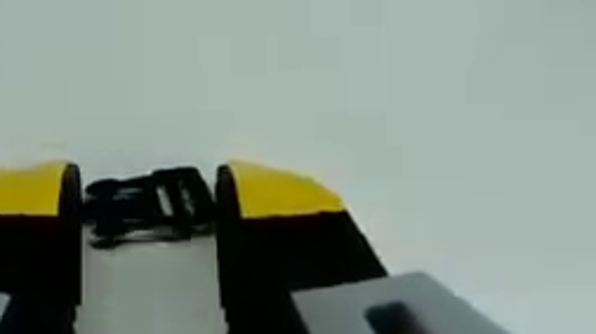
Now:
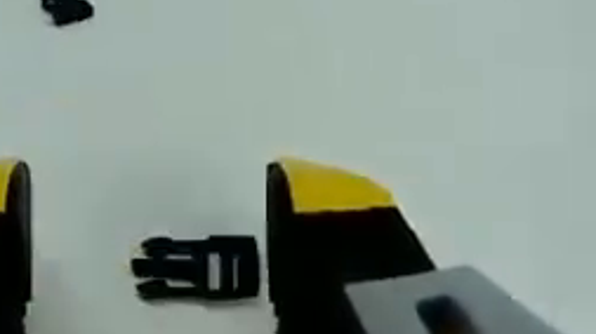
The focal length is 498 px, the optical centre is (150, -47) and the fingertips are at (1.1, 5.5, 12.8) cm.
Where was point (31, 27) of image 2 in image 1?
out of view
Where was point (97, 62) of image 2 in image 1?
out of view
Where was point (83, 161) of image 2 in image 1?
out of view
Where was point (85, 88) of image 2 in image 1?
out of view
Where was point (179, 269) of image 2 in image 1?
[129, 206]
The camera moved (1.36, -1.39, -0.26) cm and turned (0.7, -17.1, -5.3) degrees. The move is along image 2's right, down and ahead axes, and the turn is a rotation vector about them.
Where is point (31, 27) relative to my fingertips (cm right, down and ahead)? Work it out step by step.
Match in image 1: out of view, so can't triangulate
Estimated depth: about 23.8 cm
Right of the camera: about -5.9 cm
Down from the camera: about 3.6 cm
Offset = (right, down, depth) - fingertips = (-5.9, 3.6, 23.8) - (1.1, 5.5, 12.8) = (-7.0, -1.9, 11.0) cm
Would closing now pinch that exact spot? no
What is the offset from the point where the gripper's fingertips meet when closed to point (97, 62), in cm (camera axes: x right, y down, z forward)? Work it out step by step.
Match in image 1: out of view, so can't triangulate
Estimated depth: about 20.9 cm
Right of the camera = (x - centre x) * depth / focal length = (97 - 150) * 20.9 / 498 = -2.2 cm
Down from the camera = (y - centre y) * depth / focal length = (62 - (-47)) * 20.9 / 498 = 4.6 cm
Offset = (right, down, depth) - fingertips = (-2.2, 4.6, 20.9) - (1.1, 5.5, 12.8) = (-3.3, -0.9, 8.1) cm
Would closing now pinch that exact spot? no
